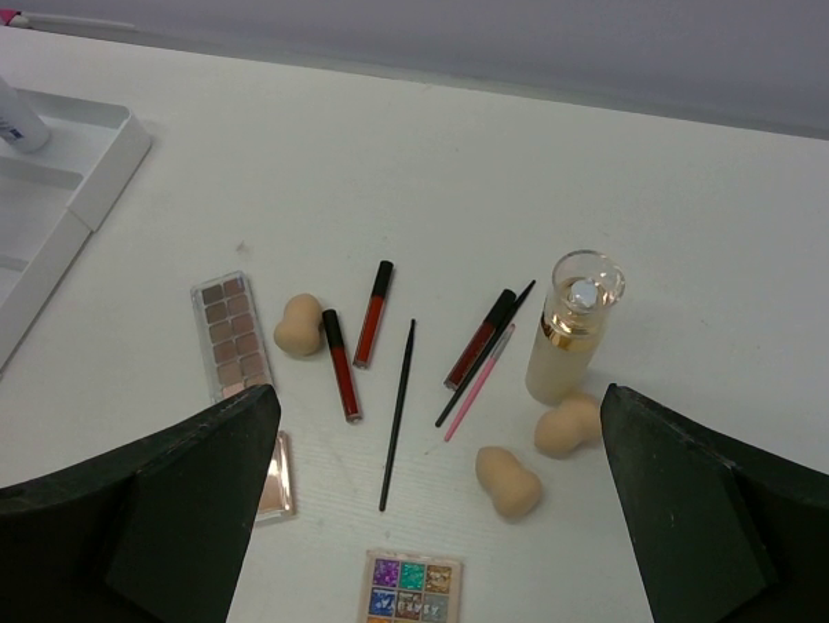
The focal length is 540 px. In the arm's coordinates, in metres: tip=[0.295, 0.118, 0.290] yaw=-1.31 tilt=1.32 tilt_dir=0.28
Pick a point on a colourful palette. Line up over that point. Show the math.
Colourful palette: pixel (406, 601)
Spot straight below the gripper: (460, 520)
Gap right in the picture ≈ -0.039 m
Gap up in the picture ≈ -0.055 m
Picture right, in the arm's axes = (cos(yaw), sin(yaw)) = (cos(-1.31), sin(-1.31)) = (0.258, -0.966)
Picture up, in the arm's axes = (-sin(yaw), cos(yaw)) = (0.966, 0.258)
Move = gap right · picture right + gap up · picture up = -0.039 · (0.258, -0.966) + (-0.055) · (0.966, 0.258) = (-0.063, 0.023) m
Target = tip + move = (0.295, 0.118) + (-0.063, 0.023) = (0.232, 0.141) m
Length of the move = √((-0.063)² + 0.023²) = 0.067 m
Lined up before the move (within 0.02 m)? 0.067 ≥ 0.02, so no
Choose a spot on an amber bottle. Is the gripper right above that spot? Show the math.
Amber bottle: pixel (576, 330)
Spot straight below the gripper: (460, 520)
Gap right in the picture ≈ 0.074 m
Gap up in the picture ≈ 0.095 m
Picture right, in the arm's axes = (cos(yaw), sin(yaw)) = (cos(-1.31), sin(-1.31)) = (0.258, -0.966)
Picture up, in the arm's axes = (-sin(yaw), cos(yaw)) = (0.966, 0.258)
Move = gap right · picture right + gap up · picture up = 0.074 · (0.258, -0.966) + 0.095 · (0.966, 0.258) = (0.111, -0.047) m
Target = tip + move = (0.295, 0.118) + (0.111, -0.047) = (0.406, 0.071) m
Length of the move = √(0.111² + (-0.047)²) = 0.121 m
Lined up (within 0.02 m)? 0.121 ≥ 0.02, so no
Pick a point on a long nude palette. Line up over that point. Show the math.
Long nude palette: pixel (232, 336)
Spot straight below the gripper: (460, 520)
Gap right in the picture ≈ -0.202 m
Gap up in the picture ≈ 0.154 m
Picture right, in the arm's axes = (cos(yaw), sin(yaw)) = (cos(-1.31), sin(-1.31)) = (0.258, -0.966)
Picture up, in the arm's axes = (-sin(yaw), cos(yaw)) = (0.966, 0.258)
Move = gap right · picture right + gap up · picture up = -0.202 · (0.258, -0.966) + 0.154 · (0.966, 0.258) = (0.097, 0.235) m
Target = tip + move = (0.295, 0.118) + (0.097, 0.235) = (0.392, 0.353) m
Length of the move = √(0.097² + 0.235²) = 0.254 m
Lined up before the move (within 0.02 m)? 0.254 ≥ 0.02, so no
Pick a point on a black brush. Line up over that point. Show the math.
Black brush: pixel (398, 412)
Spot straight below the gripper: (460, 520)
Gap right in the picture ≈ -0.050 m
Gap up in the picture ≈ 0.084 m
Picture right, in the arm's axes = (cos(yaw), sin(yaw)) = (cos(-1.31), sin(-1.31)) = (0.258, -0.966)
Picture up, in the arm's axes = (-sin(yaw), cos(yaw)) = (0.966, 0.258)
Move = gap right · picture right + gap up · picture up = -0.050 · (0.258, -0.966) + 0.084 · (0.966, 0.258) = (0.068, 0.070) m
Target = tip + move = (0.295, 0.118) + (0.068, 0.070) = (0.363, 0.188) m
Length of the move = √(0.068² + 0.070²) = 0.098 m
Lined up before the move (within 0.02 m)? 0.098 ≥ 0.02, so no
